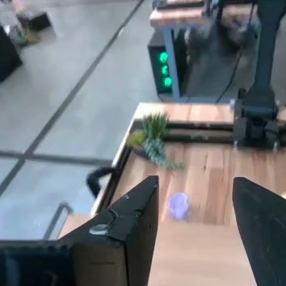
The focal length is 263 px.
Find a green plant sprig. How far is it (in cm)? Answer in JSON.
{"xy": [153, 138], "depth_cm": 70.9}
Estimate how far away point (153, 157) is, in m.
0.716
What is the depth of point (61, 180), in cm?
195.1
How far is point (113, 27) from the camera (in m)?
3.954
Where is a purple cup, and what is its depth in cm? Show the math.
Pixel: (178, 205)
Opposite edges: (167, 206), (189, 206)
Span in the image = 189 - 167 = 22 px
Physical span ≈ 5.1 cm
Distance from the camera = focal length * physical span / span in the image = 263 * 5.1 / 22 = 61.0 cm
